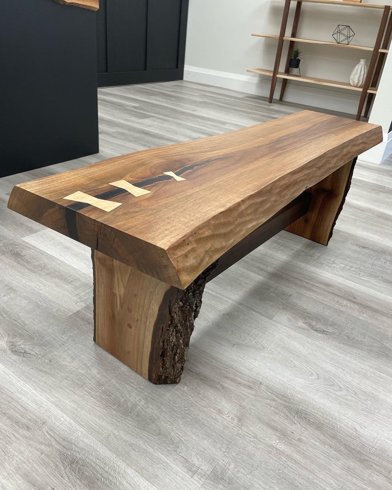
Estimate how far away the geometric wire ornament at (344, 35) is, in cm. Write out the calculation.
Opposite edges: (331, 34), (355, 34)
True size ~ 22.8 cm
Size in the image = 355 - 331 = 24 px
Focal length ~ 410 px
Distance from the camera = focal length * true size / size in the image = 410 * 22.8 / 24 = 389.5 cm
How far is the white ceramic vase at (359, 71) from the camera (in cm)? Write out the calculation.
Opposite edges: (362, 59), (355, 87)
True size ~ 27.1 cm
Size in the image = sqrt((362 - 355)**2 + (87 - 59)**2) = 29 px
Distance from the camera = focal length * true size / size in the image = 410 * 27.1 / 29 = 383.1 cm
